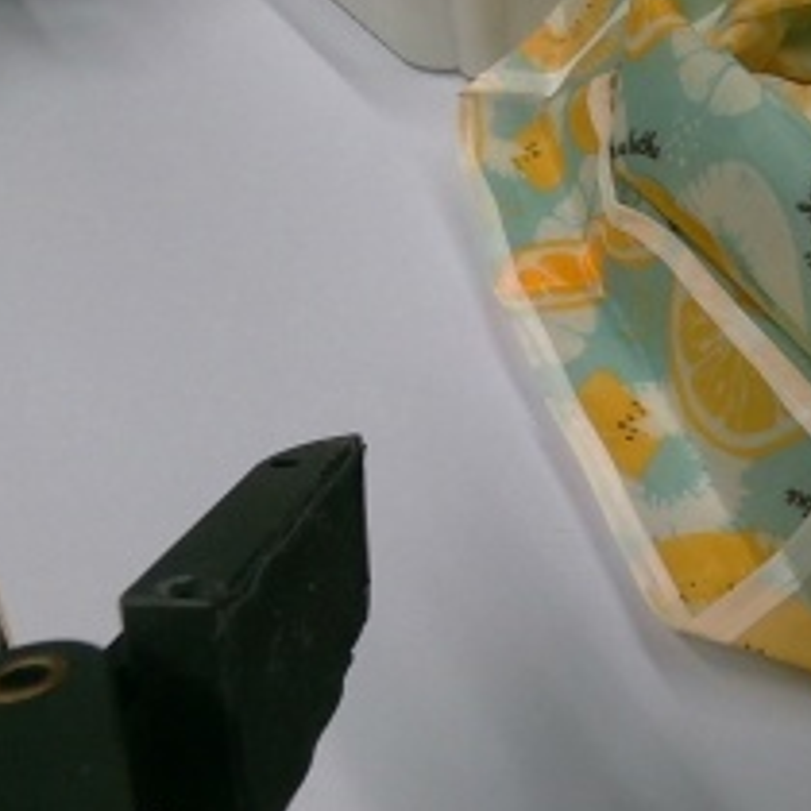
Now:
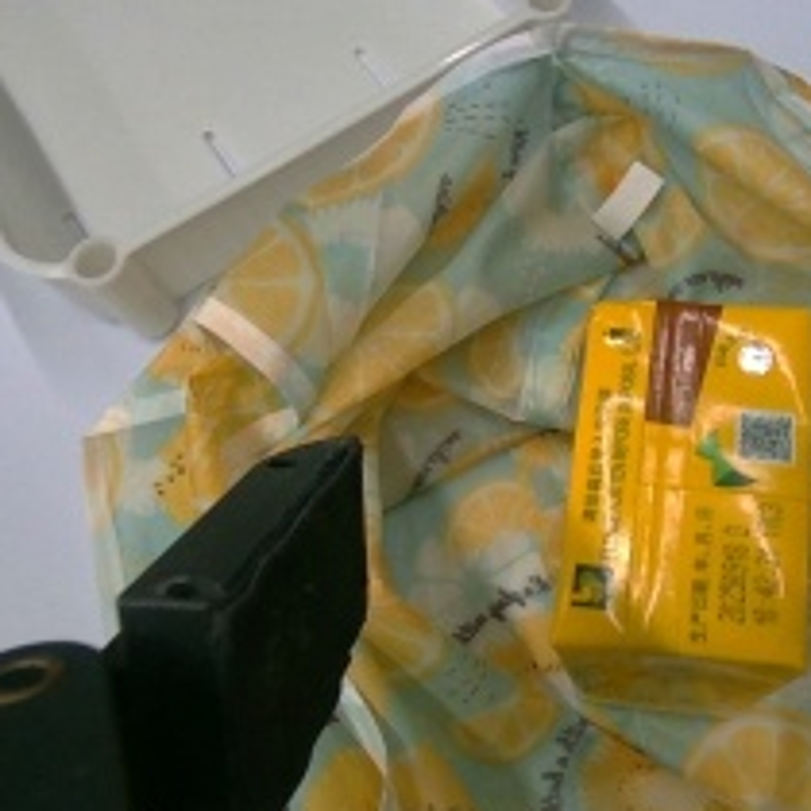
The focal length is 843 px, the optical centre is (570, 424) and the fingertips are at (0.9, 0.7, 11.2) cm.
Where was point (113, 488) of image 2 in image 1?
[480, 149]
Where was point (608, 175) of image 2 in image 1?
out of view
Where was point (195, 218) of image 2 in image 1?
out of view
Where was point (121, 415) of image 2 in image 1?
[492, 79]
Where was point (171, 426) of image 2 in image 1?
[529, 110]
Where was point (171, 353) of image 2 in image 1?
[534, 41]
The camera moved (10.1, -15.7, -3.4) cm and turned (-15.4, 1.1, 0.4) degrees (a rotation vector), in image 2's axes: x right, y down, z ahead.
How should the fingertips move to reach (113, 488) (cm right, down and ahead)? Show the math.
Same point in image 1: (480, 149)
Lens distortion: small
Without the rotation = (480, 149) rotated by (15.4, -1.1, -0.4) degrees = (447, -134)
Disparity in y = -134 - 488 = -622 px
Pixels from centre = -134 - 424 = -558 px
Depth = (focal length × move down - pixels from centre × move ahead) / disparity = (843 × (-15.7) - (-558) × (-3.4)) / (-622) = (-13235.1 - 1897.2) / (-622) = -15132.3 / (-622) = 24.3 cm
Right of the camera = (x - centre x) × depth / focal length = (113 - 570) × 24.3 / 843 = -13.2 cm
Down from the camera = (y - centre y) × depth / focal length = (488 - 424) × 24.3 / 843 = 1.8 cm
From the fingertips = (right, down, depth) - fingertips = (-13.2, 1.8, 24.3) - (0.9, 0.7, 11.2) = (-14.1, 1.1, 13.1) cm
Would closing now pinch that exact spot? no
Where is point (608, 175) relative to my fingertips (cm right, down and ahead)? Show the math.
Same point in image 1: out of view, so can't triangulate
Estimated depth ≈ 25.2 cm
Right of the camera = (x - centre x) × depth / focal length = (608 - 570) × 25.2 / 843 = 1.1 cm
Down from the camera = (y - centre y) × depth / focal length = (175 - 424) × 25.2 / 843 = -7.4 cm
From the fingertips = (right, down, depth) - fingertips = (1.1, -7.4, 25.2) - (0.9, 0.7, 11.2) = (0.2, -8.1, 14.0) cm
Would closing now pinch that exact spot? no
